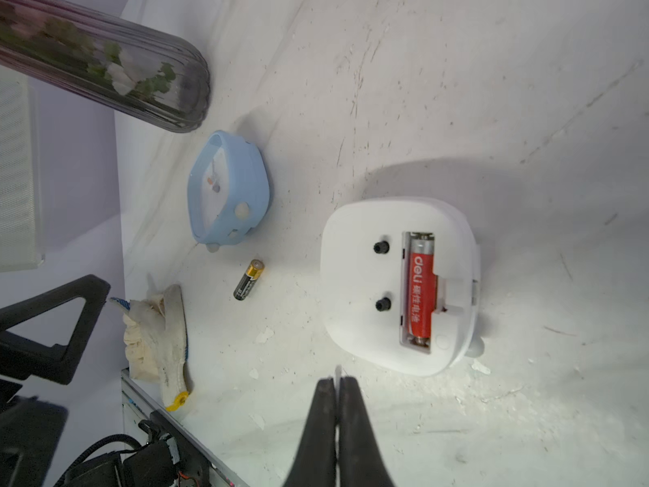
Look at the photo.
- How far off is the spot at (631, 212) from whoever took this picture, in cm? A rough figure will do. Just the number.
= 11
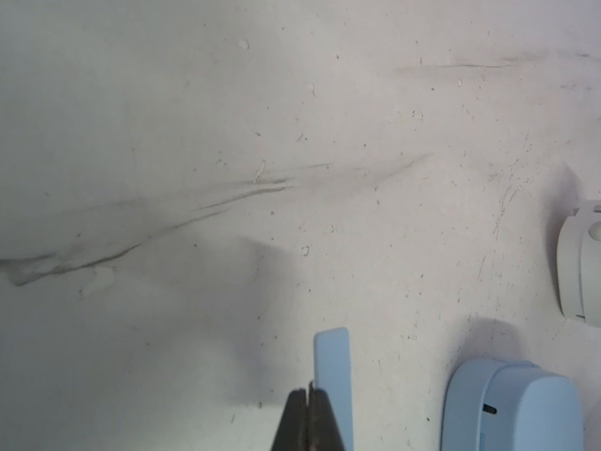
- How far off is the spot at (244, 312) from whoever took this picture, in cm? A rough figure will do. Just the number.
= 13
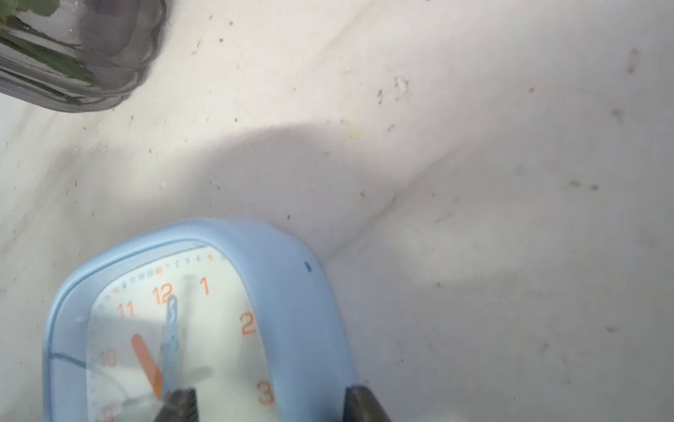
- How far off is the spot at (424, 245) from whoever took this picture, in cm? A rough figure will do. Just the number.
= 11
